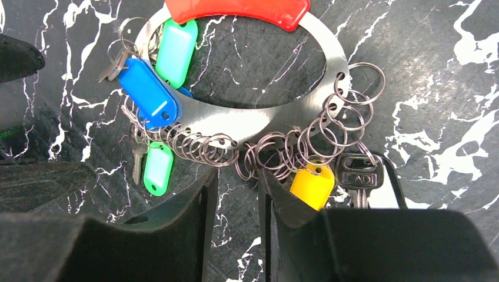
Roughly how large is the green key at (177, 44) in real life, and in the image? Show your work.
True span ≈ 3.5 cm
Edges: (169, 81), (182, 24)
Apparent span = √((182 - 169)² + (81 - 24)²) = 58 px
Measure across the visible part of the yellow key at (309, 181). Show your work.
True span ≈ 2.2 cm
Edges: (296, 175), (331, 192)
Apparent span = √((331 - 296)² + (192 - 175)²) = 39 px
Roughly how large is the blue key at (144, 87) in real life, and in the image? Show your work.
True span ≈ 5.2 cm
Edges: (126, 61), (170, 123)
Apparent span = √((170 - 126)² + (123 - 61)²) = 76 px
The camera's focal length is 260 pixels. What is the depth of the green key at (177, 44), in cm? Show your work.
Distance = focal length × true span / apparent span = 260 × 3.5 / 58 = 15.7 cm
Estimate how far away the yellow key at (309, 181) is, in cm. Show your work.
Distance = focal length × true span / apparent span = 260 × 2.2 / 39 = 14.7 cm
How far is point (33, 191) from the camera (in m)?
0.085
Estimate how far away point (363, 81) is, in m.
0.130
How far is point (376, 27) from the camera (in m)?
0.121
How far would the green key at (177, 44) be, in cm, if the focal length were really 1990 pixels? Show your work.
Distance = focal length × true span / apparent span = 1990 × 3.5 / 58 = 120.1 cm
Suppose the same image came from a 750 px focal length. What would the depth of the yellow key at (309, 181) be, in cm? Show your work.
Distance = focal length × true span / apparent span = 750 × 2.2 / 39 = 42.3 cm
